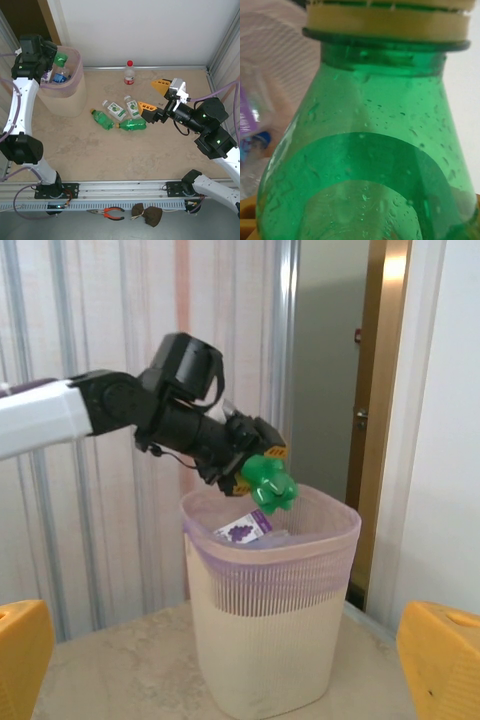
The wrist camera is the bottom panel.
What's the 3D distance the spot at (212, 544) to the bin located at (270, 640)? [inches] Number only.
6.4
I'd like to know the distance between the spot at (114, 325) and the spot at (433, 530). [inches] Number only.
28.1
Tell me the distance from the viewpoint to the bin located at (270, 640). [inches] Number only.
21.3
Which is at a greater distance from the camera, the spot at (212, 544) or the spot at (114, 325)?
spot at (114, 325)
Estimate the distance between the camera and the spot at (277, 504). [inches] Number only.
20.7
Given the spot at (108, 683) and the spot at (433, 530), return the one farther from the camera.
spot at (433, 530)
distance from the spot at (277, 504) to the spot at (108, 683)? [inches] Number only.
17.1
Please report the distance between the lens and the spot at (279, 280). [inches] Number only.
33.8
